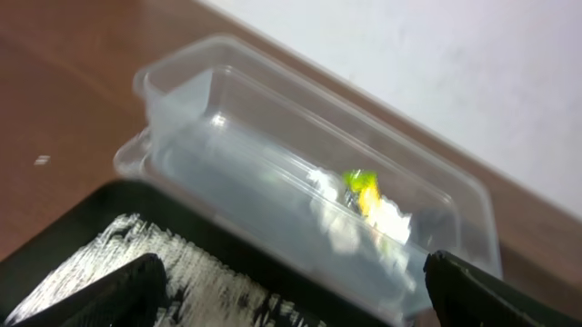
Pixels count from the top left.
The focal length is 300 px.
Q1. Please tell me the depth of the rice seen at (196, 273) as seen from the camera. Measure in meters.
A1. 0.239 m

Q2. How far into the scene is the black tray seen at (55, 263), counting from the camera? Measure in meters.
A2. 0.202 m

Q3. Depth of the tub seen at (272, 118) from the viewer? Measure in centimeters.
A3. 34.9 cm

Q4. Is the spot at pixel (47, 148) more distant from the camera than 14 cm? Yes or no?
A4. yes

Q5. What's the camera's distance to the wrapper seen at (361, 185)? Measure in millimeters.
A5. 296 mm

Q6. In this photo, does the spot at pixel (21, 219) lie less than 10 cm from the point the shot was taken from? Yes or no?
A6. no

